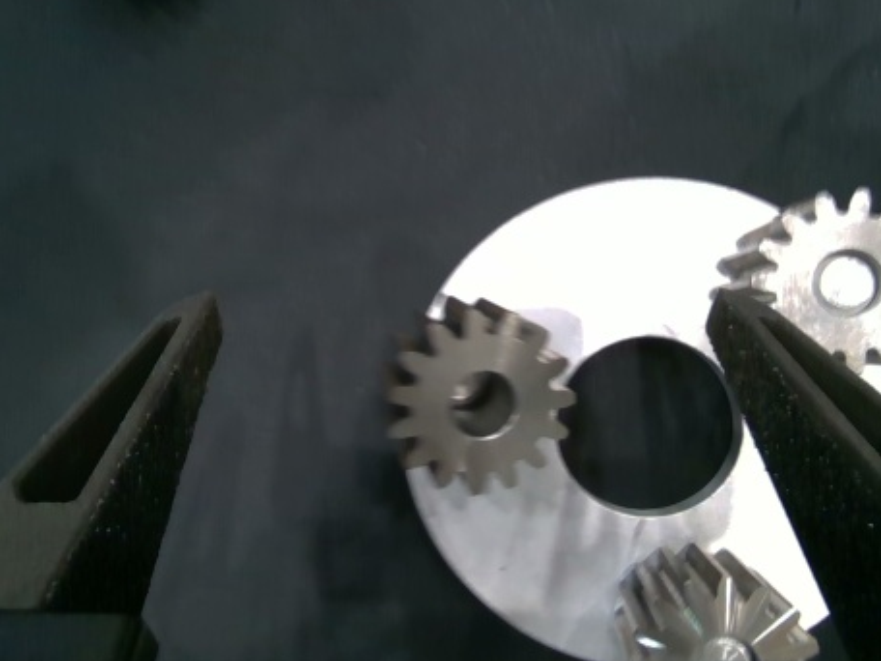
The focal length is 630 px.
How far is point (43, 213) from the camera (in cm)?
21.7
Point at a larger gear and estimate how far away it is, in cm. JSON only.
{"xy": [829, 261], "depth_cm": 14.4}
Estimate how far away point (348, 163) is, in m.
0.199
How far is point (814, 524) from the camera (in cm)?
9.2
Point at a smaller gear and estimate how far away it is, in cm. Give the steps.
Position in the image: (478, 399)
Edges: (439, 481), (521, 317)
Size in pixels = √((521 - 439)² + (481 - 317)²) = 183 px
True size ≈ 4.5 cm
Depth = focal length · true size / size in pixels = 630 · 4.5 / 183 = 15.5 cm
